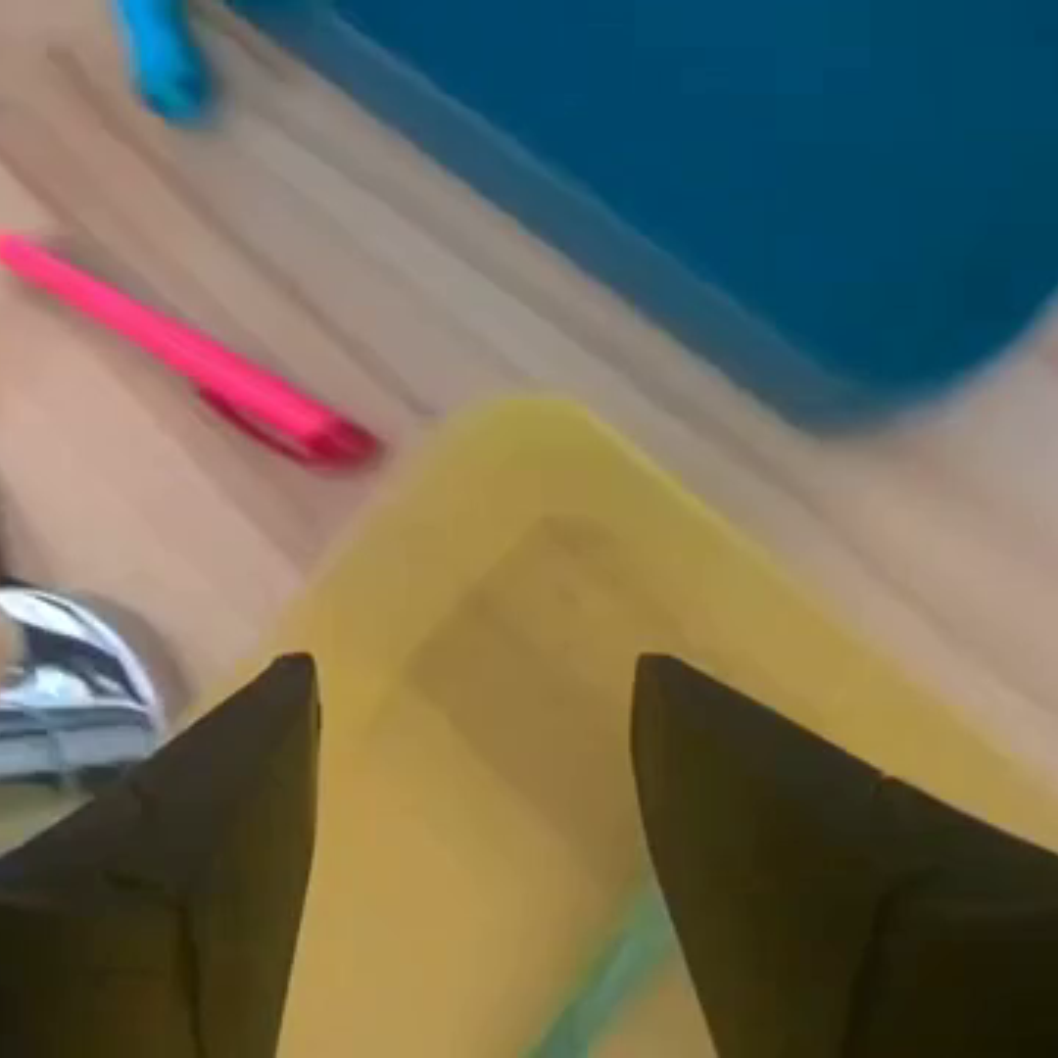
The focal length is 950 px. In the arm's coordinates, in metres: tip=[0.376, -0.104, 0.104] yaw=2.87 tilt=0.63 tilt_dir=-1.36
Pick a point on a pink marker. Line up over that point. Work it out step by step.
Pink marker: at (180, 351)
Where the gripper would land: (595, 711)
Error right in the picture ~ -0.104 m
Error up in the picture ~ 0.094 m
Picture right, in the arm's axes = (cos(yaw), sin(yaw)) = (cos(2.87), sin(2.87)) = (-0.963, 0.268)
Picture up, in the arm's axes = (-sin(yaw), cos(yaw)) = (-0.268, -0.963)
Move = error right * picture right + error up * picture up = -0.104 * (-0.963, 0.268) + 0.094 * (-0.268, -0.963) = (0.075, -0.118) m
Goal = tip + move = (0.376, -0.104) + (0.075, -0.118) = (0.451, -0.222) m
Distance to move = sqrt(0.075**2 + (-0.118)**2) = 0.140 m
Lined up to begin with (within 0.02 m)? 0.140 >= 0.02, so no
